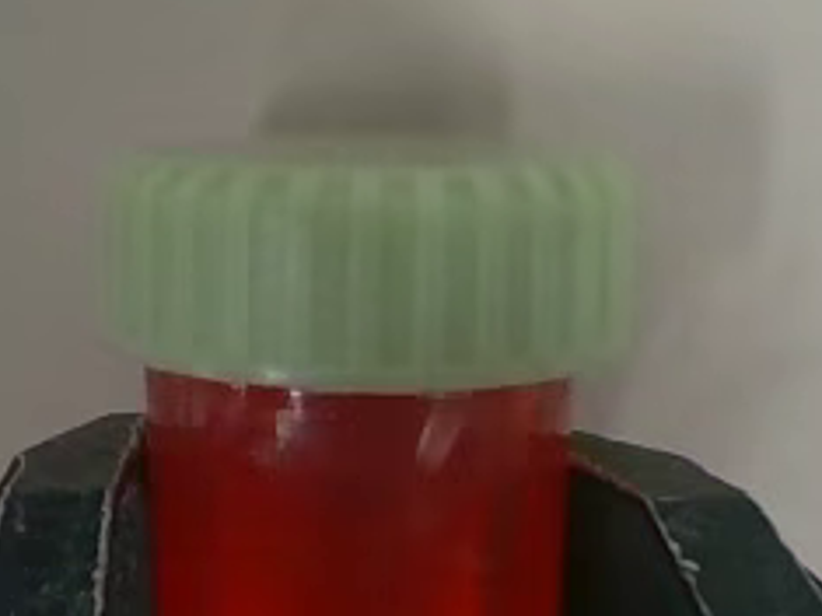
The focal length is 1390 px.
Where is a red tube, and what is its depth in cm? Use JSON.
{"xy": [355, 544], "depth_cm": 8.1}
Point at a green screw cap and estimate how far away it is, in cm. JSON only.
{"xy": [376, 264], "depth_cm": 7.6}
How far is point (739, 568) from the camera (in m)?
0.07
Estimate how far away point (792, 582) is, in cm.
7.2
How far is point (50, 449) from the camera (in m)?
0.09
